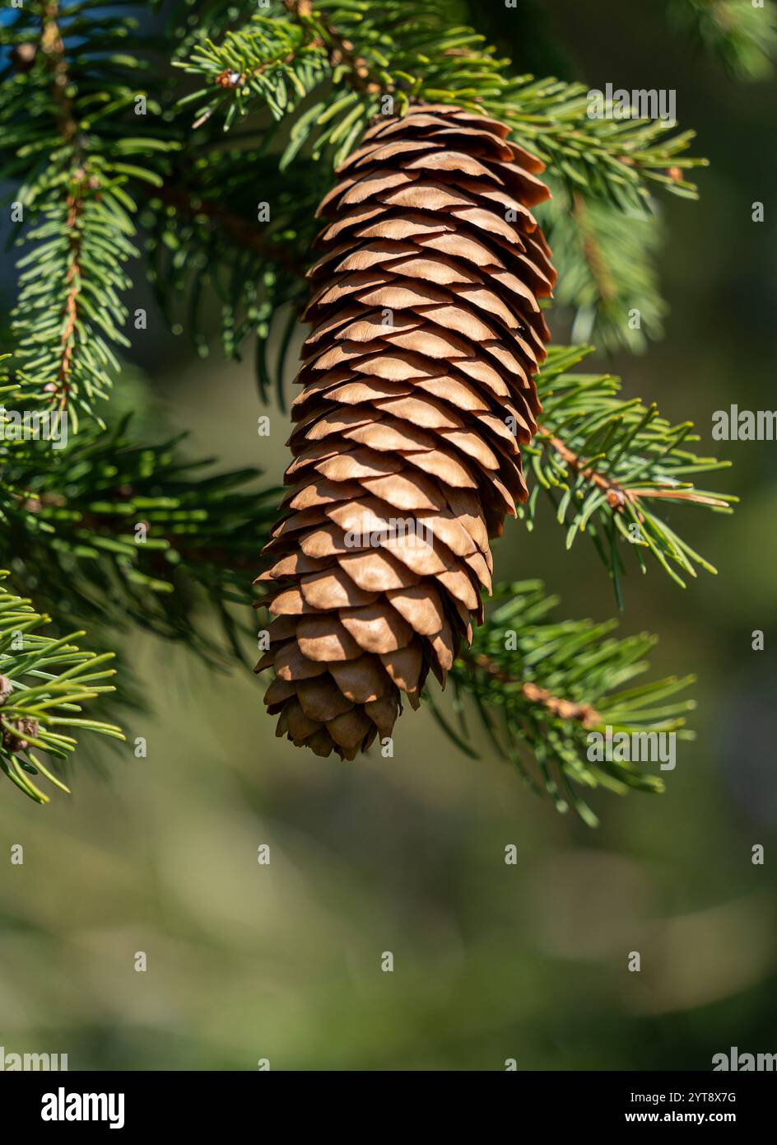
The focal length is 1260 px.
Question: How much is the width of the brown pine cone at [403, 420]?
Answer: approx. 0.043 m

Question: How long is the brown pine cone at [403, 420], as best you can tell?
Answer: approx. 0.120 m

